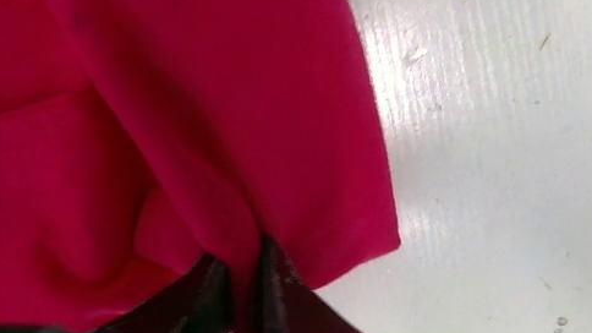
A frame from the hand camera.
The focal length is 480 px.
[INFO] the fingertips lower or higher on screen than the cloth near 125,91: lower
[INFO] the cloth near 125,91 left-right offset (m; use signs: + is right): -0.034
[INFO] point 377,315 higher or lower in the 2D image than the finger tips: lower
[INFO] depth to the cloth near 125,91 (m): 0.132
